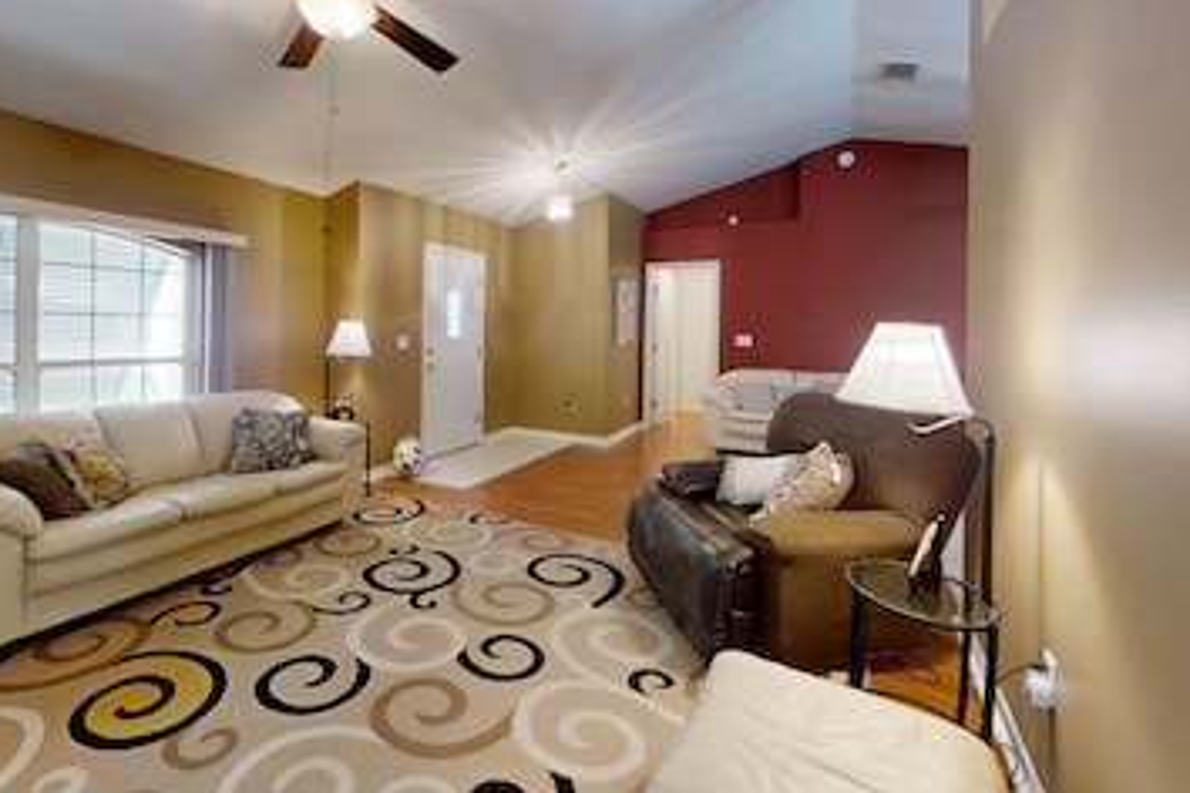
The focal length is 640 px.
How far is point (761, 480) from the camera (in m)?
2.846
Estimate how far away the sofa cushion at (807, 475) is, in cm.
255.5
